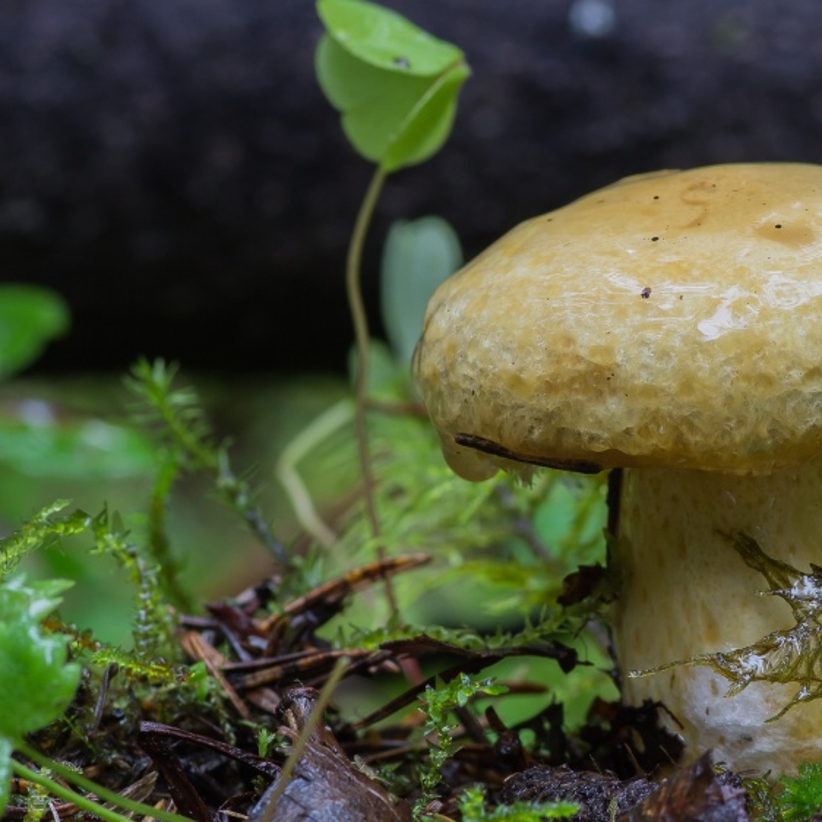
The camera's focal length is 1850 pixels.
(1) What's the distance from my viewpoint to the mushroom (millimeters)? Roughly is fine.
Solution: roughly 147 millimeters
